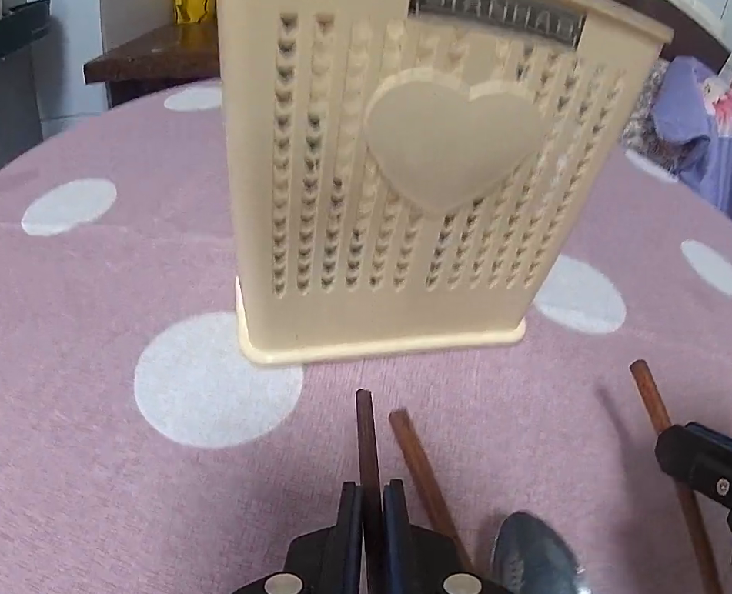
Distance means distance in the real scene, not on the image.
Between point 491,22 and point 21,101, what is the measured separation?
2.800 feet

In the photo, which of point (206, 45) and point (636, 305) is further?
point (206, 45)

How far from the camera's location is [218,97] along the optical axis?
42.0 cm

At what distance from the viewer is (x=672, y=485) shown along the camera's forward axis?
16.3 cm

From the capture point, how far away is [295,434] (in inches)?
6.49

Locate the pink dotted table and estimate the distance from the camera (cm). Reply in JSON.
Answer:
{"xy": [25, 436], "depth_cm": 14.5}

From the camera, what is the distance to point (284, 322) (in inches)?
6.93

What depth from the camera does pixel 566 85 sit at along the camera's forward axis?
12.7 centimetres

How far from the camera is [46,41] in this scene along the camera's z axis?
1.906ft

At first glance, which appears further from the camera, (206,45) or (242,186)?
(206,45)

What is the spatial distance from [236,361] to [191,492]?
0.060 meters

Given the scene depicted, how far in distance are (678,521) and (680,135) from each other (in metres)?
0.566

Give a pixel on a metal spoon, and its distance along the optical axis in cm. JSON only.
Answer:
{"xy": [538, 574], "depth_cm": 11.7}

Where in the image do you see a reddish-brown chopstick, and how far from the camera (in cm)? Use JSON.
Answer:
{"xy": [653, 397], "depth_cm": 15.6}

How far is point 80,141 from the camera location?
0.339 m

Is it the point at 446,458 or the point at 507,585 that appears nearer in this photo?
the point at 507,585

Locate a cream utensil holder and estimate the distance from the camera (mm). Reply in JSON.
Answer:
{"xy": [434, 165], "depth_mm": 139}

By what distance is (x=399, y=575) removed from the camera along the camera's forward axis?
0.076m

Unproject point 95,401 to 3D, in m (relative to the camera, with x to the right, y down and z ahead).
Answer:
(-0.109, 0.038, 0.163)

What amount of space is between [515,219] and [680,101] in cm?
59.3

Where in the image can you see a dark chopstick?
[367, 436]

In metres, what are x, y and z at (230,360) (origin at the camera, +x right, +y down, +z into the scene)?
(-0.055, 0.025, 0.186)
